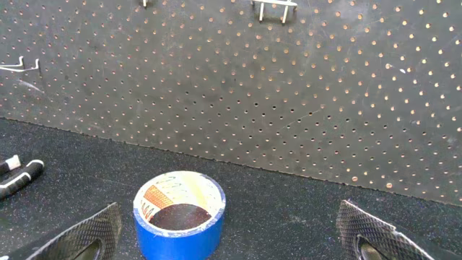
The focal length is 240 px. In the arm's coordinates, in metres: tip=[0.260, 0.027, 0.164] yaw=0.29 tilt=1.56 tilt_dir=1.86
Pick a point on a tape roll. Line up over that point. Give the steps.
Tape roll: pixel (179, 217)
Going straight down, the gripper lands: below the picture
Gap right in the picture ≈ -0.043 m
Gap up in the picture ≈ 0.119 m
Picture right, in the arm's axes = (cos(yaw), sin(yaw)) = (cos(0.29), sin(0.29)) = (0.958, 0.286)
Picture up, in the arm's axes = (-sin(yaw), cos(yaw)) = (-0.286, 0.958)
Move = gap right × picture right + gap up × picture up = -0.043 × (0.958, 0.286) + 0.119 × (-0.286, 0.958) = (-0.075, 0.102) m
Goal = tip + move = (0.260, 0.027) + (-0.075, 0.102) = (0.185, 0.129) m
Distance to move = √((-0.075)² + 0.102²) = 0.127 m
Lined up before moving (within 0.02 m)? 0.127 ≥ 0.02, so no
